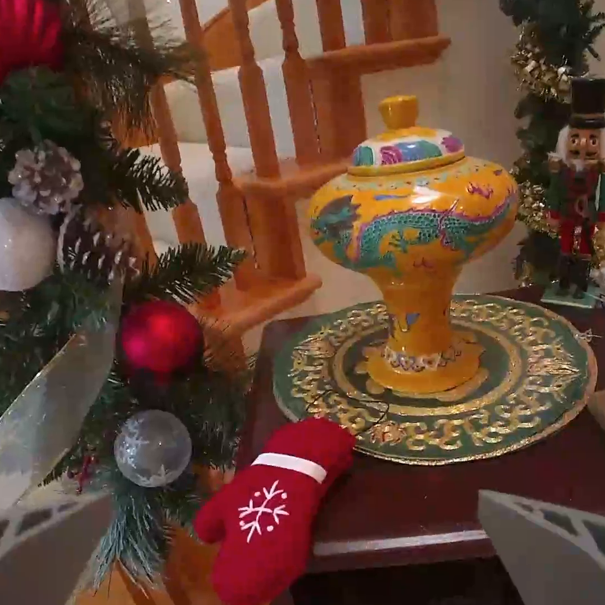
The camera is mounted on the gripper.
The distance from the camera to the mitten ornament at x=272, y=511 is 11.7 inches.
Measured along its longest side, the mitten ornament at x=272, y=511 is about 4.8 inches.
